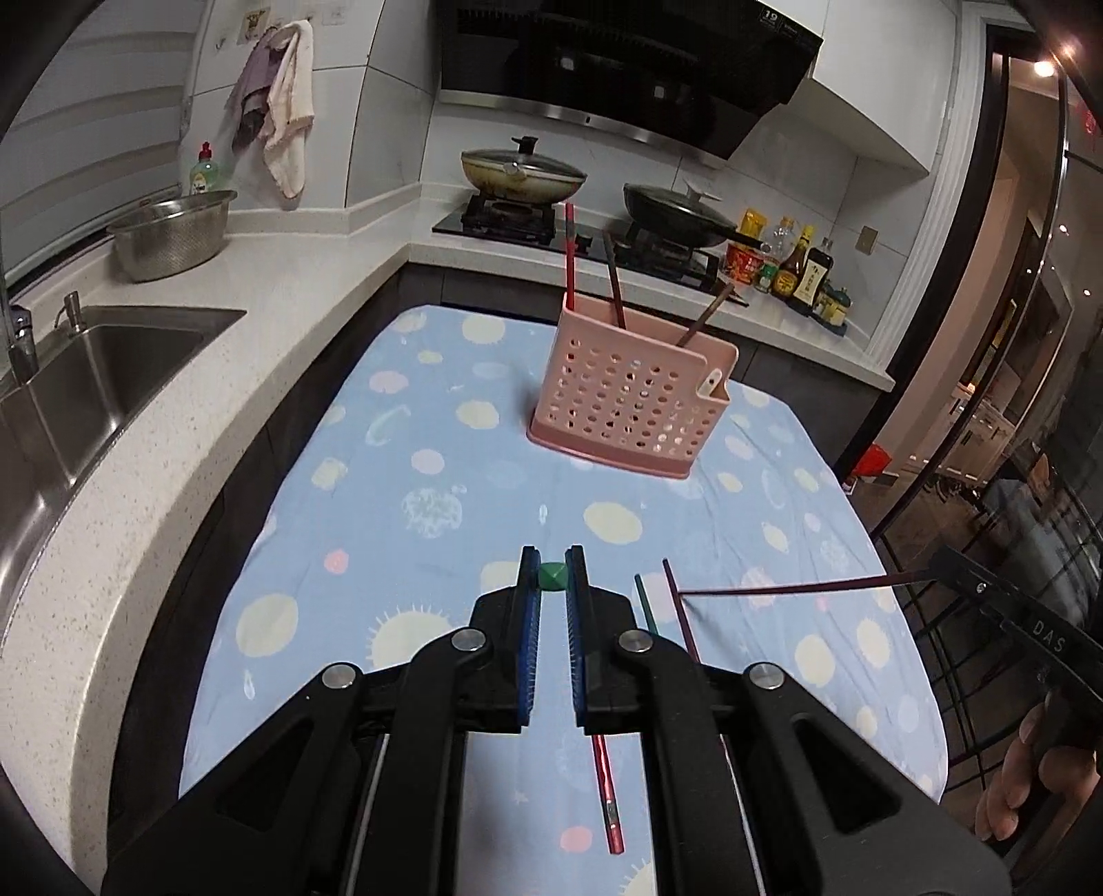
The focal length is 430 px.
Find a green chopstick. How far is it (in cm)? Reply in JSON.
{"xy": [551, 575], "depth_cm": 11.9}
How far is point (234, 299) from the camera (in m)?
0.418
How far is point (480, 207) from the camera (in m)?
0.916
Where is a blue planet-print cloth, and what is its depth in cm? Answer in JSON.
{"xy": [427, 482], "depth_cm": 35.3}
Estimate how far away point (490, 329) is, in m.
0.581
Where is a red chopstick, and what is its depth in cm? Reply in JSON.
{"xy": [606, 792], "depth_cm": 19.5}
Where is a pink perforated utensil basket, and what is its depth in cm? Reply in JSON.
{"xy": [631, 406], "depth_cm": 39.8}
